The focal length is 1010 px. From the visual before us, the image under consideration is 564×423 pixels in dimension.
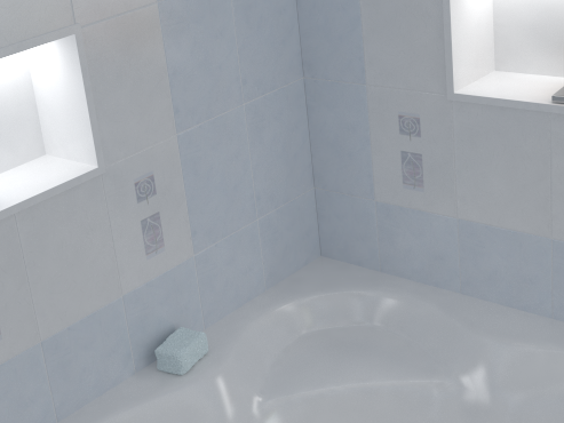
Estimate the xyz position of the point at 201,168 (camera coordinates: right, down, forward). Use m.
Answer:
(-0.20, -0.11, 2.59)

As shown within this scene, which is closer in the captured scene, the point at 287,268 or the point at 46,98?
the point at 46,98

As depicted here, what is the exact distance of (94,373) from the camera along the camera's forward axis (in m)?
2.43

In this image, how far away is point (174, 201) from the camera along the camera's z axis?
8.30 feet

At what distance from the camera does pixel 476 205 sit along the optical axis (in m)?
2.63

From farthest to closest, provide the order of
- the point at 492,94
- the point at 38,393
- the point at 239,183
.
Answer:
1. the point at 239,183
2. the point at 492,94
3. the point at 38,393

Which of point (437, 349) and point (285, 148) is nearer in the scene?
point (437, 349)

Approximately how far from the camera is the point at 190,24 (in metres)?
2.46

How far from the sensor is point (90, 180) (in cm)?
231

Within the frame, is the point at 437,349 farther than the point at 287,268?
No

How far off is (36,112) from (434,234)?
1.10 metres

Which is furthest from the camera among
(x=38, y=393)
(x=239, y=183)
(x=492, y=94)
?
(x=239, y=183)

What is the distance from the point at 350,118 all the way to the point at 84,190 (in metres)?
0.83

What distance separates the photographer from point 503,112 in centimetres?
248

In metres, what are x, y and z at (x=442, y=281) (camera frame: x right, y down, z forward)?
(0.42, 0.19, 2.80)

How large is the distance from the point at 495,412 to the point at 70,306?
103 centimetres

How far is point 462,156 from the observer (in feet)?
8.53

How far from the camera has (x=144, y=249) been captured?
2.48 m

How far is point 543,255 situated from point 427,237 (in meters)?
0.33

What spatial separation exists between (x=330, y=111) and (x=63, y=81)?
0.84 m

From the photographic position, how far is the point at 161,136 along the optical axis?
2.45 meters

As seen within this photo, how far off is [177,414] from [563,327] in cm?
96

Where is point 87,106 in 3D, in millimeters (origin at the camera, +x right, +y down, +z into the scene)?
(-438, -236, 2251)
